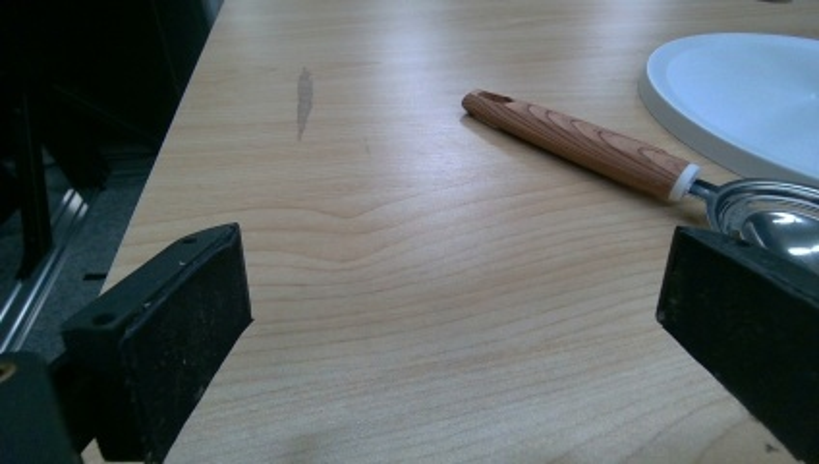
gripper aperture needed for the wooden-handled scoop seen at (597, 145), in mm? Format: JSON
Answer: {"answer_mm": 19}
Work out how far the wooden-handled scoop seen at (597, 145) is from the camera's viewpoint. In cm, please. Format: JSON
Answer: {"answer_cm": 19.2}
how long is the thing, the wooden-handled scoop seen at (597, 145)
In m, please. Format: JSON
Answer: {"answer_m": 0.128}
